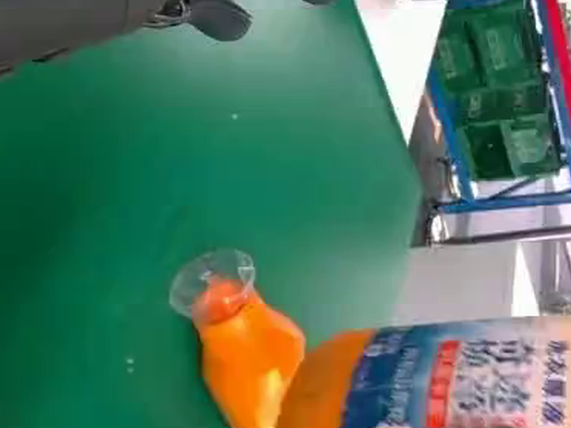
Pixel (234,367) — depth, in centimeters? 48.1 centimeters from the camera.
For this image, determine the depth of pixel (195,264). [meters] Somewhere near 0.505 meters.
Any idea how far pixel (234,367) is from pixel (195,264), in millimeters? 81 millimeters
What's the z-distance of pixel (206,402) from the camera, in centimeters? Around 50.3 centimeters.
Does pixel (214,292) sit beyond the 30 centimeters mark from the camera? Yes
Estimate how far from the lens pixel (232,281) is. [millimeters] It's about 498 millimeters away.
